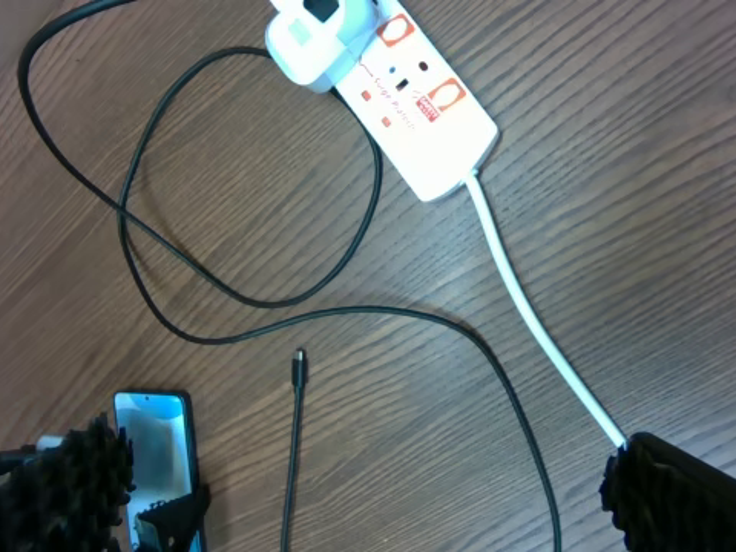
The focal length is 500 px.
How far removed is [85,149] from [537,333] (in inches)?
15.60

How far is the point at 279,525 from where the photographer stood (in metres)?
0.407

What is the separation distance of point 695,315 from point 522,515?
0.177 meters

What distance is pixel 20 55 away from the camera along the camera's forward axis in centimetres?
43.6

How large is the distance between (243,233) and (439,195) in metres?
0.161

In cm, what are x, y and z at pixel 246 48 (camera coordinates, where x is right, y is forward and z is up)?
(-9.0, 37.1, 16.9)

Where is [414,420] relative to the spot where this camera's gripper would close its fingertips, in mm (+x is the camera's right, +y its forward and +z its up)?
(32, 266, -71)

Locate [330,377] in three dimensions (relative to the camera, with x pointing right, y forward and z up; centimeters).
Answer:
(-2.8, 37.9, -7.7)

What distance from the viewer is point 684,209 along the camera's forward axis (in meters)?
0.292

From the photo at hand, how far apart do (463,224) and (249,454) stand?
0.254m

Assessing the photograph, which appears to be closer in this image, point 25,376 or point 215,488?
point 215,488

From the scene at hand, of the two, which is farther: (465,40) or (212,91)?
(212,91)

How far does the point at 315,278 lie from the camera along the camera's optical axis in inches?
14.73

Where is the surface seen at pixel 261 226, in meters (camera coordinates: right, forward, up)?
(-0.081, 0.384, 0.038)

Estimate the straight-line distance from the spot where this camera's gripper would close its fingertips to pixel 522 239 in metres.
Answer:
0.256

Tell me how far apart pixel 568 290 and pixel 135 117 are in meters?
0.360

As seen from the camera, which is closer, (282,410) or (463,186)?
(463,186)

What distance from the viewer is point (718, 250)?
0.289 metres

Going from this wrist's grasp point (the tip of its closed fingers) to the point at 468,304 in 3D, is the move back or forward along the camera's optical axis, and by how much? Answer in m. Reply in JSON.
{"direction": "forward", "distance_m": 0.245}

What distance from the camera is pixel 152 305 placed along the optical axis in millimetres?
422

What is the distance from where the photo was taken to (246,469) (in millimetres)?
412

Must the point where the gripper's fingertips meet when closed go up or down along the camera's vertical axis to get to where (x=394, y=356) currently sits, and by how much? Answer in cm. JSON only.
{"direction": "down", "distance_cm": 2.4}

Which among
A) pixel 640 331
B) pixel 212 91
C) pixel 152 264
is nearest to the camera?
pixel 640 331

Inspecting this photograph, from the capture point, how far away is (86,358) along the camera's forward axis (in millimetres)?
453

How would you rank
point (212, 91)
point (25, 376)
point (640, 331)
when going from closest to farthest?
point (640, 331)
point (212, 91)
point (25, 376)

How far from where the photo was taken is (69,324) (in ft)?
1.495

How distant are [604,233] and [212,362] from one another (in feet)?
1.019
